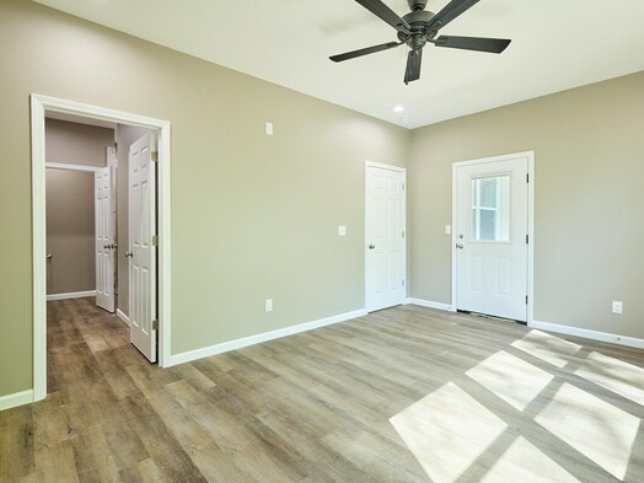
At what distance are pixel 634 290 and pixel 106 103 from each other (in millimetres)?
5333

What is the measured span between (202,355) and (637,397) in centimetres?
359

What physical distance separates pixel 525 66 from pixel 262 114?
9.03 feet

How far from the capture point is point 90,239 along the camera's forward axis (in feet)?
20.7

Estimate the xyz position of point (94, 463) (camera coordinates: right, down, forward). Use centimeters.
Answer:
(-122, 119, 186)

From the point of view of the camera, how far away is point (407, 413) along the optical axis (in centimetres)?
228

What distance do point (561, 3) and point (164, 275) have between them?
3.82 m

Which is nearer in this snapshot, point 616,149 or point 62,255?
point 616,149

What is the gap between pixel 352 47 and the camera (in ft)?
9.69

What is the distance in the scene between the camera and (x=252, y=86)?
11.6 feet

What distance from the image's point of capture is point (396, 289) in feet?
17.2

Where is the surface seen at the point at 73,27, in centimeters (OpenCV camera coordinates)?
(-190, -164, 258)

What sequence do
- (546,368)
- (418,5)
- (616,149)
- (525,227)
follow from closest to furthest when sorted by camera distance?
(418,5) → (546,368) → (616,149) → (525,227)

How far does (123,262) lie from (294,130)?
2859 millimetres

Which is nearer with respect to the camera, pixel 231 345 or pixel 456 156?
pixel 231 345

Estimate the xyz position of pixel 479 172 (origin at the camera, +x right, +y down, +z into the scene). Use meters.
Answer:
(2.23, -0.97, 4.58)

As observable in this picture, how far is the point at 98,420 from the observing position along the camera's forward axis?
7.42 feet

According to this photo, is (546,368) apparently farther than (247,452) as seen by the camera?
Yes

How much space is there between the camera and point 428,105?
429 cm

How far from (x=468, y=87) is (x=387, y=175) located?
5.51ft

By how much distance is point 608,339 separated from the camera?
3.55 metres

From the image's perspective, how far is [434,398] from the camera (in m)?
2.46

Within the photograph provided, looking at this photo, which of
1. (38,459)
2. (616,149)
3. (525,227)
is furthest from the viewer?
(525,227)
